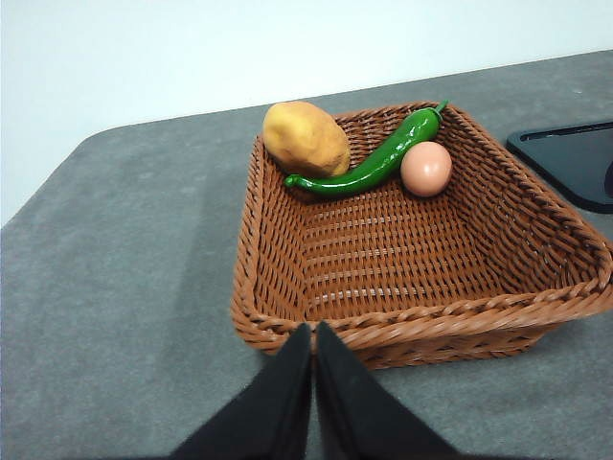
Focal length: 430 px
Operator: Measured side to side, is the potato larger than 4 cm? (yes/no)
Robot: Yes
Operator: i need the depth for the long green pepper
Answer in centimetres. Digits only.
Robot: 39.2
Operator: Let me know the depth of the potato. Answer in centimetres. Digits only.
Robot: 35.7
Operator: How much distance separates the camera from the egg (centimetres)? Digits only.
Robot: 36.1
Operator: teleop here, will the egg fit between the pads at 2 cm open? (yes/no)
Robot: No
